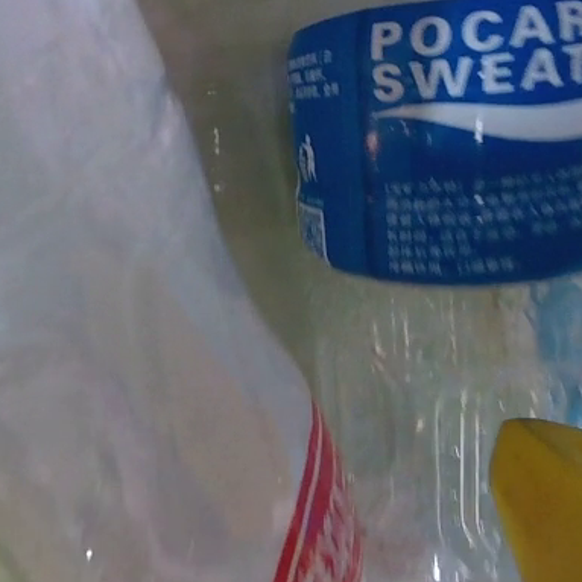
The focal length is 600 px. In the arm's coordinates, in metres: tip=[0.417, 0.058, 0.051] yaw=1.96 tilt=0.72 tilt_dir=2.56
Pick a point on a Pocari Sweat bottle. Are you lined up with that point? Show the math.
Pocari Sweat bottle: pixel (471, 134)
Going straight down, the gripper lands at: (154, 374)
Error right in the picture: about 0.031 m
Error up in the picture: about 0.044 m
Picture right, in the arm's axes = (cos(yaw), sin(yaw)) = (cos(1.96), sin(1.96)) = (-0.379, 0.925)
Picture up, in the arm's axes = (-sin(yaw), cos(yaw)) = (-0.925, -0.379)
Move = error right * picture right + error up * picture up = 0.031 * (-0.379, 0.925) + 0.044 * (-0.925, -0.379) = (-0.052, 0.012) m
New position = tip + move = (0.417, 0.058) + (-0.052, 0.012) = (0.365, 0.070) m
Distance to move = sqrt((-0.052)^2 + 0.012^2) = 0.053 m
Lined up (within 0.02 m)? 0.053 >= 0.02, so no
